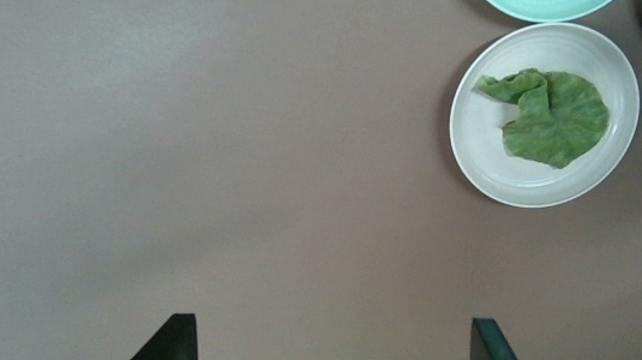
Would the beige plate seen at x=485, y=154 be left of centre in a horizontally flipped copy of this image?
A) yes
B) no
A)
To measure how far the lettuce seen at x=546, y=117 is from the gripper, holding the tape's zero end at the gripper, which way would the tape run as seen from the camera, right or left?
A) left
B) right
B)
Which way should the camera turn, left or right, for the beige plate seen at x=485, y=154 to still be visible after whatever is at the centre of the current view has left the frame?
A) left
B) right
B)
